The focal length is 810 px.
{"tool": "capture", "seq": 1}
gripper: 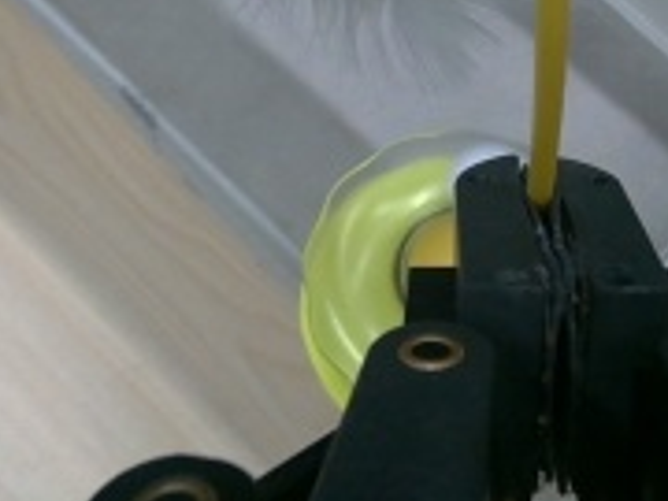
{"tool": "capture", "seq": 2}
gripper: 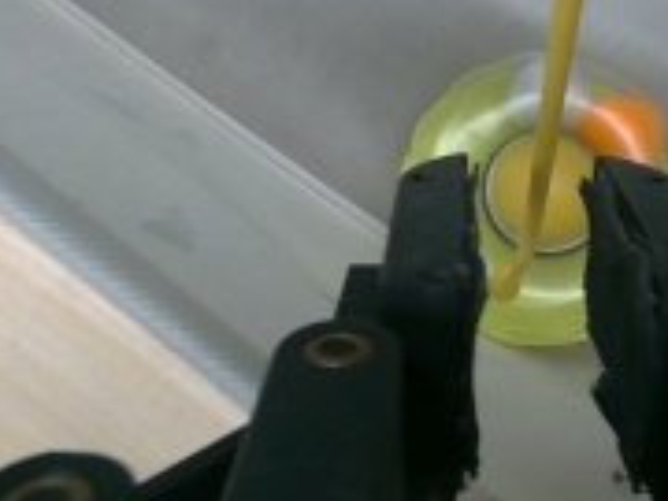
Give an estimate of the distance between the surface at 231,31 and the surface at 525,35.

Approximately 10.9 centimetres

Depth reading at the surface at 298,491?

Approximately 5.9 centimetres

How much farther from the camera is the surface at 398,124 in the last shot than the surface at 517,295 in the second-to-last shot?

21.1 centimetres

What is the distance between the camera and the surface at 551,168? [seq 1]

Approximately 10.3 centimetres

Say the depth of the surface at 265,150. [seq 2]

Approximately 30.4 centimetres

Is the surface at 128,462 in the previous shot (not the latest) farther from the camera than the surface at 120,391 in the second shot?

Yes

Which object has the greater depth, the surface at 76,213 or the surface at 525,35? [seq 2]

The surface at 525,35

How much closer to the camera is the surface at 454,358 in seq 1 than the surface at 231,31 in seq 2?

23.0 centimetres

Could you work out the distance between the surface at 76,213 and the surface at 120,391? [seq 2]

Approximately 22.6 centimetres

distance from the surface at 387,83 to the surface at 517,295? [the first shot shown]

Approximately 42.0 centimetres

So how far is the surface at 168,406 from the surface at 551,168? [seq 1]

Approximately 39.3 centimetres

